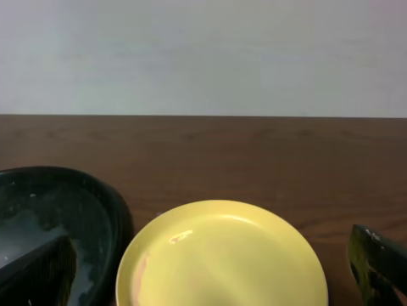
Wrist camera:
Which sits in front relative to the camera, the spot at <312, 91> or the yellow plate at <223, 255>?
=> yellow plate at <223, 255>
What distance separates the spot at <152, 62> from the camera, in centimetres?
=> 59.1
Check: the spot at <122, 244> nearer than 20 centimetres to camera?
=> no
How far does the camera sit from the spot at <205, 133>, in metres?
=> 0.564
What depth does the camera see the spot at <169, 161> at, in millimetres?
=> 473
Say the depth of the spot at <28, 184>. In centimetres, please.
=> 42.6
